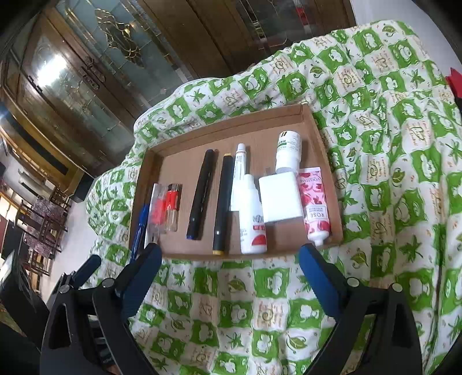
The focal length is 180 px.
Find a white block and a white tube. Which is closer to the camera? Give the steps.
White block: pixel (280, 199), depth ≈ 19.2 cm
White tube: pixel (238, 170), depth ≈ 24.6 cm
Compare the depths: 19.2 < 24.6
Closer to the camera: white block
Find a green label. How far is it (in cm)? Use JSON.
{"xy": [287, 153], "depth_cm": 20.6}
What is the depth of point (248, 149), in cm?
27.0
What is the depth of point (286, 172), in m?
0.203
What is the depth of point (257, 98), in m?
0.236
